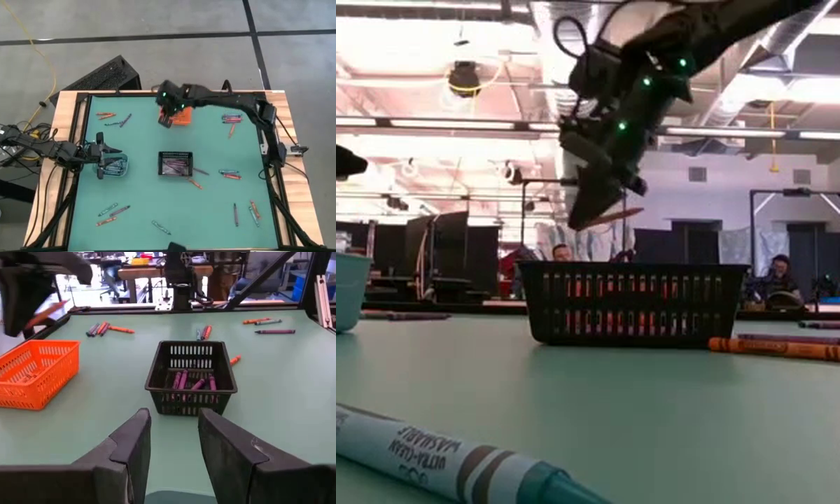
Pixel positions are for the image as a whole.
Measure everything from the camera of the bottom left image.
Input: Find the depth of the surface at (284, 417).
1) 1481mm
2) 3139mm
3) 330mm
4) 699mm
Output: 3) 330mm
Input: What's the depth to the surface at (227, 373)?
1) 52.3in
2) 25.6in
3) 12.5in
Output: 3) 12.5in
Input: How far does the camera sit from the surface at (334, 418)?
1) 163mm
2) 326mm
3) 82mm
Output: 2) 326mm
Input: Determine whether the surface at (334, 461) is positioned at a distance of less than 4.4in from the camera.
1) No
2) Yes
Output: 1) No
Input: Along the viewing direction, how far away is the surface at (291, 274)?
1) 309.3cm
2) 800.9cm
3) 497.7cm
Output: 1) 309.3cm
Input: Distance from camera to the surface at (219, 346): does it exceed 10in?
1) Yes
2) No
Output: 1) Yes
